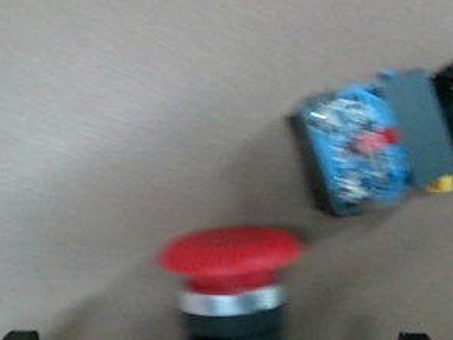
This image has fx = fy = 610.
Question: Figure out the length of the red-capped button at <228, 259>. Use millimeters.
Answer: around 37 millimeters

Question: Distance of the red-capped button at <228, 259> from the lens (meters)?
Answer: around 0.163 meters

